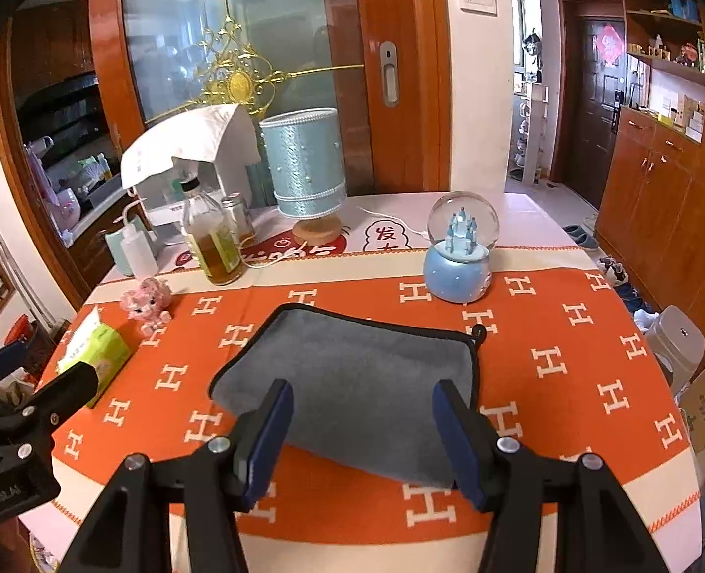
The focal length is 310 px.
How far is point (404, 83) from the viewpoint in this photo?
57.6cm

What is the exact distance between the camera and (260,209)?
0.755m

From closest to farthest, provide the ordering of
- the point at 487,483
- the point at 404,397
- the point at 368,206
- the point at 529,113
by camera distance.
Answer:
the point at 487,483 < the point at 404,397 < the point at 368,206 < the point at 529,113

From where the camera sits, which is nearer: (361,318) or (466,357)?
(466,357)

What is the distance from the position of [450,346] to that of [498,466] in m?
0.293

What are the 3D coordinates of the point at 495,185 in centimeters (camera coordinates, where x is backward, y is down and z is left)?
(-71.7, -27.5, -37.6)

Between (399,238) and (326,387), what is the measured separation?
1.108ft

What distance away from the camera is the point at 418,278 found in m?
0.478

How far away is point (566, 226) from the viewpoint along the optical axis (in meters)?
1.886

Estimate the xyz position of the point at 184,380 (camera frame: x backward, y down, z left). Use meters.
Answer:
(-0.367, 0.129, 0.239)

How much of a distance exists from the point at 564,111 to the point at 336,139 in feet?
10.107

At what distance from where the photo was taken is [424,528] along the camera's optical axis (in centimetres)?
20.9

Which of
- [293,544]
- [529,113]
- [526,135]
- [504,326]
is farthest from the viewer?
[526,135]

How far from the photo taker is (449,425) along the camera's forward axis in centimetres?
9.1

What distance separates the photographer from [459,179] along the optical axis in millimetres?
714

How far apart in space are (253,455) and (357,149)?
2.450ft

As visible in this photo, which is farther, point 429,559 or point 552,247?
point 552,247

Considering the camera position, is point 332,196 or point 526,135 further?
point 526,135

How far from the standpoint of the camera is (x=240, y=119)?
1.912 feet

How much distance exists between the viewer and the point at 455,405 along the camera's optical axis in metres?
0.094

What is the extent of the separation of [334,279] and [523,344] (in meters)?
0.306

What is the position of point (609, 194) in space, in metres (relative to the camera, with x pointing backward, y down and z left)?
(-1.452, -0.669, -1.743)

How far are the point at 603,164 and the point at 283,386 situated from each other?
314.3cm
